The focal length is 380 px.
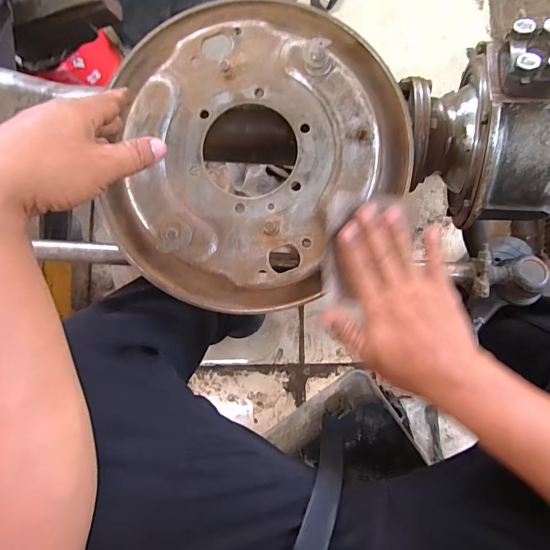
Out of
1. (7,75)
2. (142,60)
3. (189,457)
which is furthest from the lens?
(7,75)

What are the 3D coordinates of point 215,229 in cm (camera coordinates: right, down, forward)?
(-5.5, -4.4, 36.8)

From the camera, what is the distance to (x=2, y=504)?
216mm

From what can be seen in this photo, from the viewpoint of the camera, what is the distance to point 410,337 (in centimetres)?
29.9

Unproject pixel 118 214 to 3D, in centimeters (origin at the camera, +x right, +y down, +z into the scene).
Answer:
(-15.1, -6.1, 38.9)

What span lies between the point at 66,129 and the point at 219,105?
0.530 ft

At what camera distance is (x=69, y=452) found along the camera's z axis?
0.765 ft

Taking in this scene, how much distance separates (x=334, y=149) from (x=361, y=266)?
0.12m

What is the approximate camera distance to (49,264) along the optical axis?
2.030 ft

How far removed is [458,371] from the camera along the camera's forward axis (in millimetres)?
276

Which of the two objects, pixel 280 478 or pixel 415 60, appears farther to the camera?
pixel 415 60

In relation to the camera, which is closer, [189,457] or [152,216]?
[189,457]

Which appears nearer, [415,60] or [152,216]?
[152,216]

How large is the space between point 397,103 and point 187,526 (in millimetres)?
395

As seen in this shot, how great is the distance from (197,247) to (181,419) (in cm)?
14.8

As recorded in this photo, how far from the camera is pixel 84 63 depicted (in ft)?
2.18

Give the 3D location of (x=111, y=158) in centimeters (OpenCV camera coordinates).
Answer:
(-10.9, -8.0, 26.5)

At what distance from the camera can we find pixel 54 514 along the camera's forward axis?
228 millimetres

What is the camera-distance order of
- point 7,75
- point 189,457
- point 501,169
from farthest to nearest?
point 7,75 > point 501,169 > point 189,457

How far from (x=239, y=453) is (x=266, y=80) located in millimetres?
335

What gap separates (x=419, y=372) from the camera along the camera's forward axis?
0.29 metres

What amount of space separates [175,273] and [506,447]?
1.010ft

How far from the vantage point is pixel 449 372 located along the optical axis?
0.28 metres
